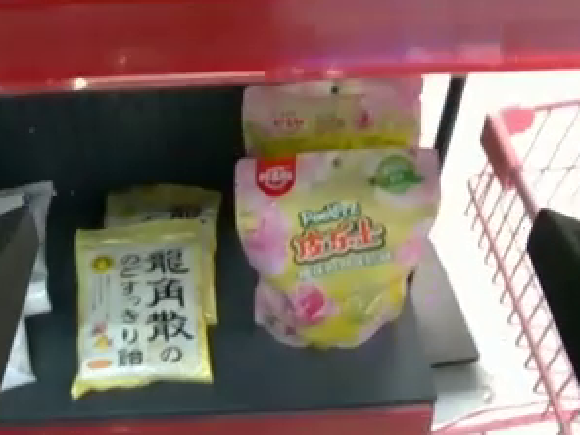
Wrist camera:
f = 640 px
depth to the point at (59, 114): 67 centimetres
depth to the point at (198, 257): 66 centimetres
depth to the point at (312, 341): 63 centimetres
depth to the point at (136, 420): 57 centimetres
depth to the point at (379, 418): 60 centimetres
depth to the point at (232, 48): 27 centimetres
